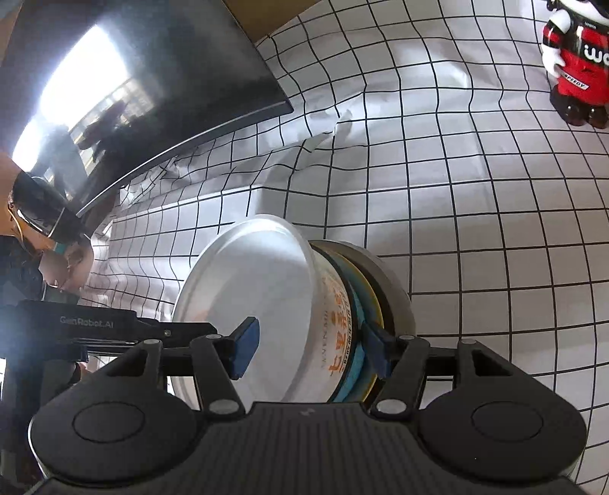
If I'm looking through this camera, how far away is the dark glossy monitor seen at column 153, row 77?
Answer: Roughly 26 centimetres
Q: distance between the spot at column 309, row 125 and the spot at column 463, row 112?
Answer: Roughly 21 centimetres
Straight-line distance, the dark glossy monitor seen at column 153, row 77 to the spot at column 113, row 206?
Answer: Roughly 53 centimetres
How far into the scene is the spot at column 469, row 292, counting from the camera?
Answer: Roughly 23 centimetres
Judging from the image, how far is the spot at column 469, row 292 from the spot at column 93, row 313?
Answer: Roughly 28 centimetres
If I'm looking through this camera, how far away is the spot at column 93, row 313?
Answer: Roughly 12 centimetres
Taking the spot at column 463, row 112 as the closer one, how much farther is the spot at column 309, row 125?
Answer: Roughly 8 centimetres
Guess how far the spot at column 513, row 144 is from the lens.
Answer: Roughly 25 centimetres
